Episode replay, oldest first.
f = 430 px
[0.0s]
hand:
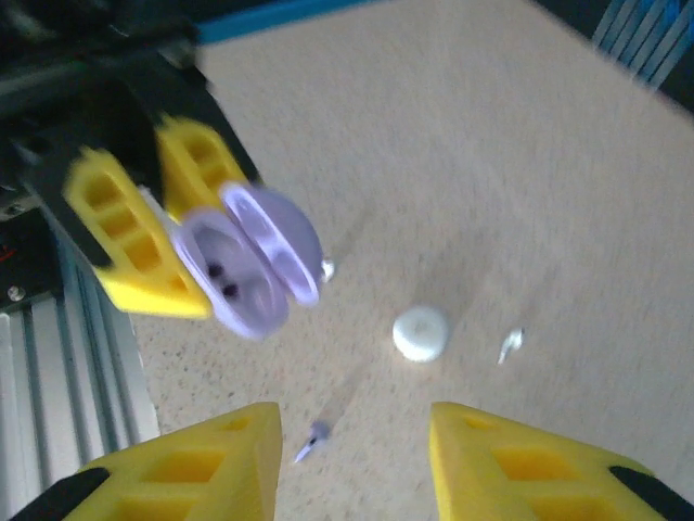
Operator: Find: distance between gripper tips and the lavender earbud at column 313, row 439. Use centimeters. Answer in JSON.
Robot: {"answer_cm": 27.1}
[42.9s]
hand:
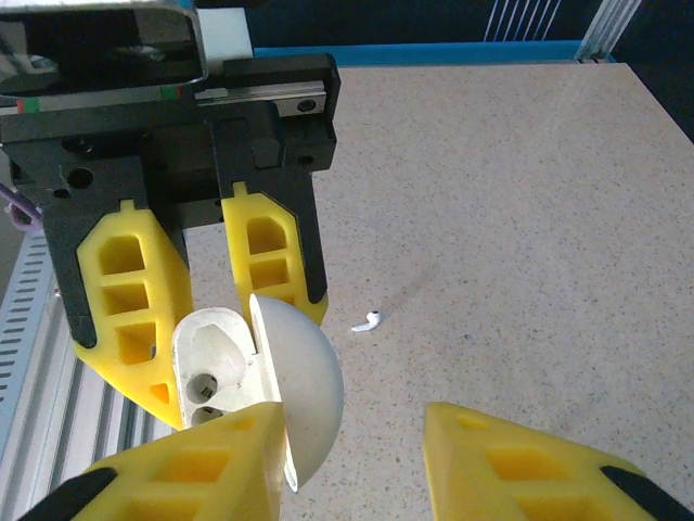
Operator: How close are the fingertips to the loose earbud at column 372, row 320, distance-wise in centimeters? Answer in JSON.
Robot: {"answer_cm": 32.6}
